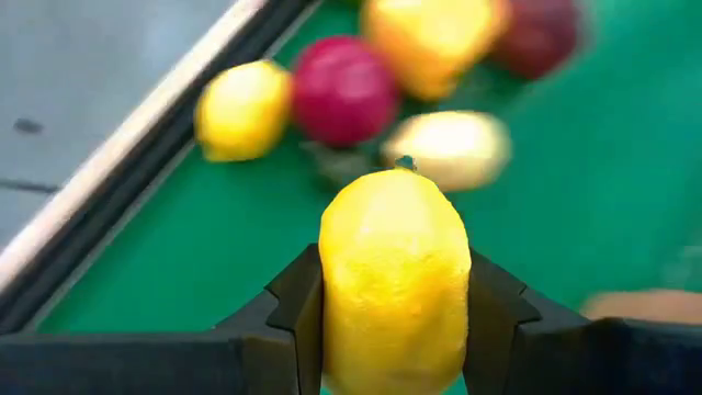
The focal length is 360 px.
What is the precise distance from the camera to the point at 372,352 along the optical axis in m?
0.08

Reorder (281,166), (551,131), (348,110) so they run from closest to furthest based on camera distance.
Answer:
1. (348,110)
2. (281,166)
3. (551,131)

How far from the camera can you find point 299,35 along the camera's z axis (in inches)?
10.56

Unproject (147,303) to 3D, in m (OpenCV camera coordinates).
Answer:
(-0.140, 0.070, 0.240)

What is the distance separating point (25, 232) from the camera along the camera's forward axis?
0.23 meters

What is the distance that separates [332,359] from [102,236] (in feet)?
0.74

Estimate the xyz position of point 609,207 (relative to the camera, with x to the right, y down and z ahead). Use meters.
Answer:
(0.208, 0.006, 0.287)

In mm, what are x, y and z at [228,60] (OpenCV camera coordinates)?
(-87, -98, 247)

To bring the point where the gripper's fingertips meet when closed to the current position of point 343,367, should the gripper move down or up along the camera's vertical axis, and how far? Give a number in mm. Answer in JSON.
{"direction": "down", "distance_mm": 19}

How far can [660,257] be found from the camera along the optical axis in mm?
287

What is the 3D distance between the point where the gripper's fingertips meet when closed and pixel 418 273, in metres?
0.03

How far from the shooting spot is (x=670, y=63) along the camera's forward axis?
1.010ft

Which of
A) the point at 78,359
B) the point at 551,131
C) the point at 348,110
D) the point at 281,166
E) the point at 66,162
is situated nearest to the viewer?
the point at 78,359

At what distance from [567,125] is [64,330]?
1.313 ft

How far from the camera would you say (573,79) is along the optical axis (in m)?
0.29

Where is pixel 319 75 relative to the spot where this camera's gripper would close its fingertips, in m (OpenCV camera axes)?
(-0.030, -0.093, 0.099)

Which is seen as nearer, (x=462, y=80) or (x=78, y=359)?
(x=78, y=359)

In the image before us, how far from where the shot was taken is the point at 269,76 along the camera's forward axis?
0.22 meters

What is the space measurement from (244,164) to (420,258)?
20.4 centimetres

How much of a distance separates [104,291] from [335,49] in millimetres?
220

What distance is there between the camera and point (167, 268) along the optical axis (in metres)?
0.24

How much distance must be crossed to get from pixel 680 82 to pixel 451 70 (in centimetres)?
24.1

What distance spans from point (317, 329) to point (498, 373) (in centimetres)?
4.0

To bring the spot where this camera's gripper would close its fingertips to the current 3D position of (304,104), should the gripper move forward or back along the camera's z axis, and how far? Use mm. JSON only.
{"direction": "forward", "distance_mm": 105}

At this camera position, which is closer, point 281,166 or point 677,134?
point 281,166

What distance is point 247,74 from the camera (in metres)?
0.21

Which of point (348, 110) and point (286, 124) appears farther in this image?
point (286, 124)
